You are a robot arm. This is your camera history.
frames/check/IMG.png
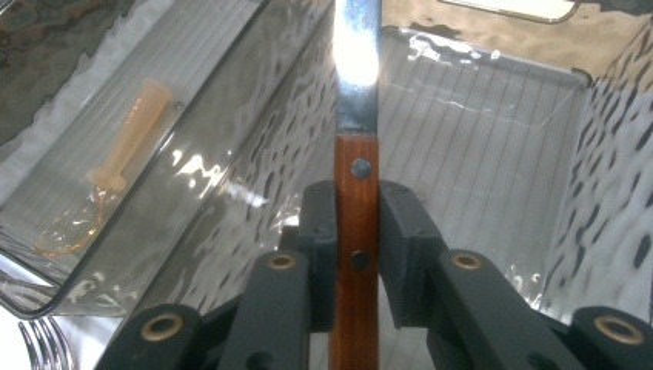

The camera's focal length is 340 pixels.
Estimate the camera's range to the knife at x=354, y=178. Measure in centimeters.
The knife at x=354, y=178 is at a depth of 8.4 cm.
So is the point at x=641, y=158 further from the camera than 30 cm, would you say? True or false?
false
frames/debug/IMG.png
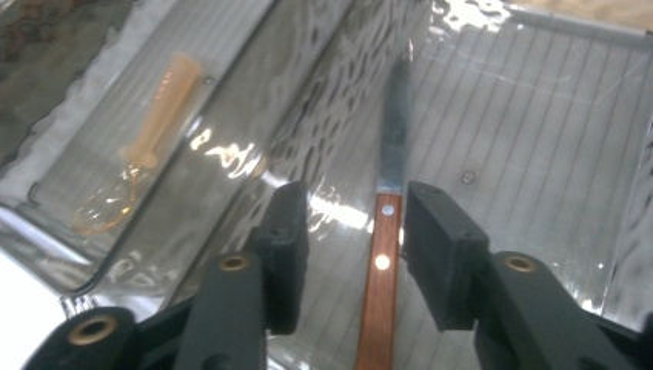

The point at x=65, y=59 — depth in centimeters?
The range from the camera to the point at x=65, y=59 is 22.1 cm.
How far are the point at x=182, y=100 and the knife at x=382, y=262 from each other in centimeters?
The actual distance between the point at x=182, y=100 and the knife at x=382, y=262 is close to 16.9 cm.
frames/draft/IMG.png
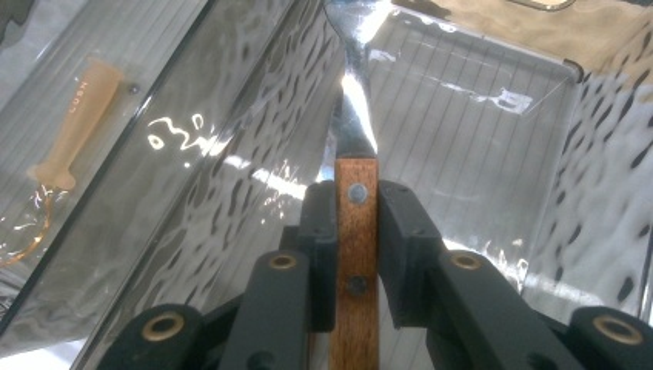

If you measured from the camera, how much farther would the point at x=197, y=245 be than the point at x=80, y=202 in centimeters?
The depth of the point at x=197, y=245 exceeds that of the point at x=80, y=202 by 2.4 cm.
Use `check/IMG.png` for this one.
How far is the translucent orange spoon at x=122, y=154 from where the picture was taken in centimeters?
The translucent orange spoon at x=122, y=154 is at a depth of 22.2 cm.
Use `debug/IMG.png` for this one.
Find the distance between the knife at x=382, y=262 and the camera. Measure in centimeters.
From the lens, the knife at x=382, y=262 is about 16.7 cm away.
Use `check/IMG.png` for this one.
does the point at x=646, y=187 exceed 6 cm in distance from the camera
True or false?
true
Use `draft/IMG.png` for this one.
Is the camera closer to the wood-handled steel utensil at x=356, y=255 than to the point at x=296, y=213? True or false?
true
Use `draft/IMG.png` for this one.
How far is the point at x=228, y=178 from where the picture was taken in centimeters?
The point at x=228, y=178 has a depth from the camera of 14.5 cm.
